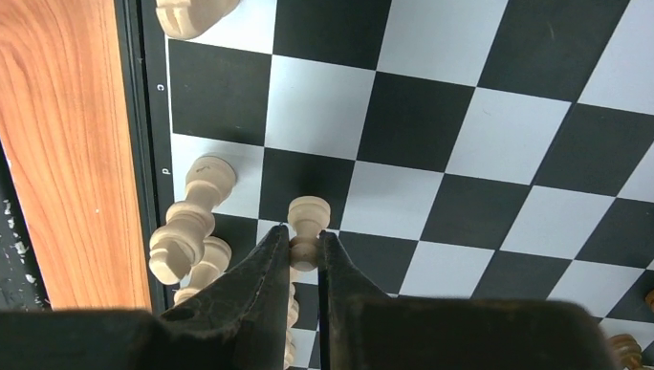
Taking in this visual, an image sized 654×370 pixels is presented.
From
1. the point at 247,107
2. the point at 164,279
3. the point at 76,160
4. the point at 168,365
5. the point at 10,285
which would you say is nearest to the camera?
the point at 168,365

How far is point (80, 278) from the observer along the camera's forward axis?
0.750 ft

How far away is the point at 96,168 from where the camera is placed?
18.8 centimetres

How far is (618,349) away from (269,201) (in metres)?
0.20

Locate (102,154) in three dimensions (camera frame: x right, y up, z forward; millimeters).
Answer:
(-102, 14, 184)

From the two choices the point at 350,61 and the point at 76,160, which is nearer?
the point at 350,61

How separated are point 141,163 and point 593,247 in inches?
7.75

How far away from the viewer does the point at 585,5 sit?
0.420 feet

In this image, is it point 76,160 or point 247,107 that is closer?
point 247,107

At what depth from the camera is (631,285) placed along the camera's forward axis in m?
0.20

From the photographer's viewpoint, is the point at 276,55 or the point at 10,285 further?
the point at 10,285

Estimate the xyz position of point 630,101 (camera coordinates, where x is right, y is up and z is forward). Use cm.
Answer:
(10.7, 2.9, 14.6)

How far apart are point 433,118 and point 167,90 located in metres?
0.10

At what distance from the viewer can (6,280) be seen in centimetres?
23.1

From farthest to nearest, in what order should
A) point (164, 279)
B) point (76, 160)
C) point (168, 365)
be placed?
point (76, 160) → point (164, 279) → point (168, 365)

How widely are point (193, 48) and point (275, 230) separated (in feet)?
0.22

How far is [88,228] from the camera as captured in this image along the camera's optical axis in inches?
8.19

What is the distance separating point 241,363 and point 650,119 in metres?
0.17

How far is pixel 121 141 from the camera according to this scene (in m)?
0.18

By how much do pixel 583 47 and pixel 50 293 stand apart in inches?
11.37

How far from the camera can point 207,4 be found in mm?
103

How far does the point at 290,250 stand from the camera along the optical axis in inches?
5.58

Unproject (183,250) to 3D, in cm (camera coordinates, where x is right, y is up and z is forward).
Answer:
(-4.4, -2.0, 12.4)
